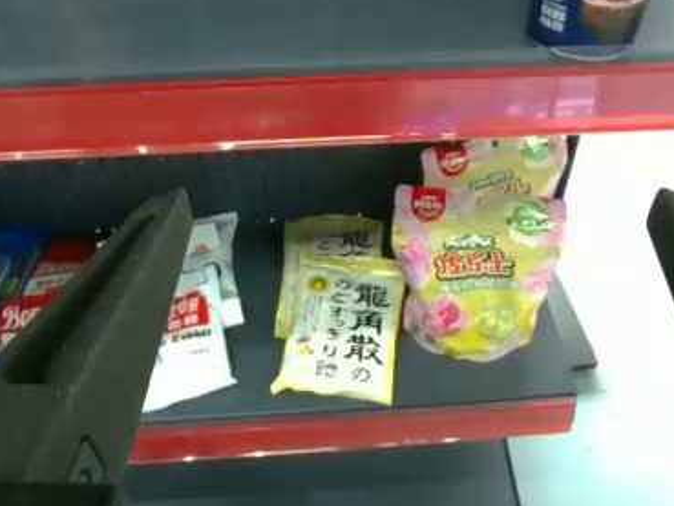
**Question:** What depth would a depth sensor at the camera report for the spot at (296,63)? (in cm)
**Answer:** 33.5

**Question:** Need depth of the spot at (455,185) from the camera. (in cm)
**Answer:** 62.0

**Question:** Quick sanity check: the spot at (2,441) more than 10 cm out from the camera? Yes or no?
**Answer:** no

**Question:** Work out how far the spot at (494,360) is from the spot at (382,94). (in cm)
**Answer:** 45.0

**Question:** Quick sanity check: the spot at (587,236) more than 300 cm out from the camera? Yes or no?
**Answer:** no

**Question:** Which has the larger distance to the camera, the spot at (382,94) or the spot at (494,360)?
**Answer:** spot at (494,360)

**Question:** What's the range from the camera to the spot at (391,273)? (in cm)
**Answer:** 75.5

